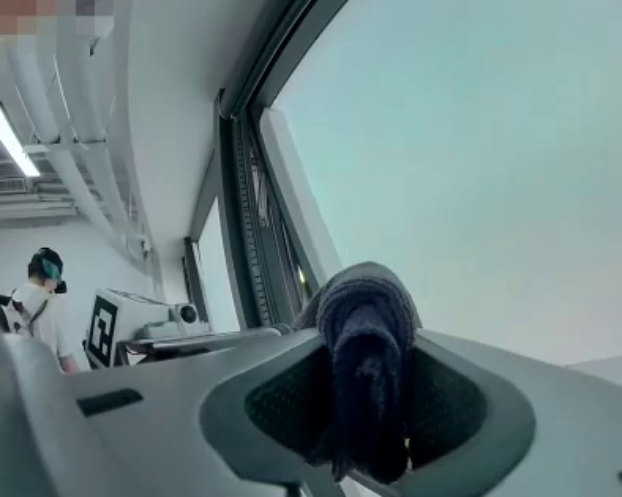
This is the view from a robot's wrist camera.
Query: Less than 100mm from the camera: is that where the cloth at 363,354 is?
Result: yes
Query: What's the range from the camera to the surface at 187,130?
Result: around 738mm
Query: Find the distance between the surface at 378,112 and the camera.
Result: around 330mm
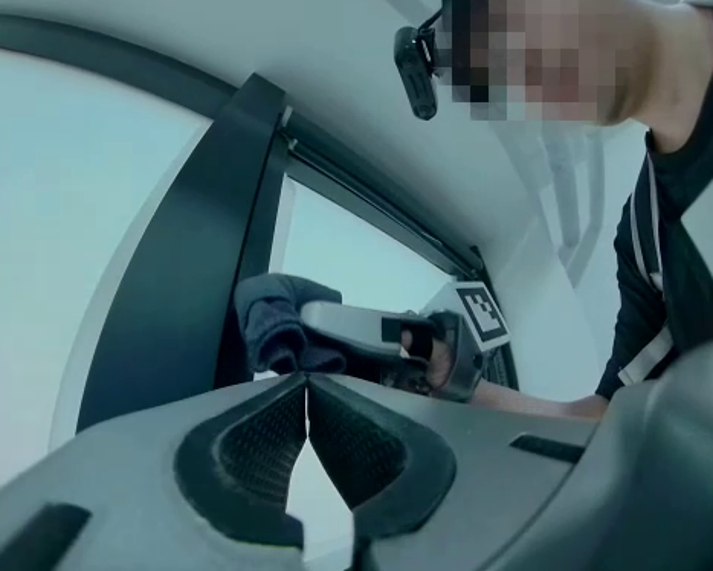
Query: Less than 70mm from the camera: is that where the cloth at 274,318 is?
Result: no
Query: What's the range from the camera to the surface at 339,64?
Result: around 318mm
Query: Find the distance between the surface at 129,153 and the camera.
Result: around 208mm
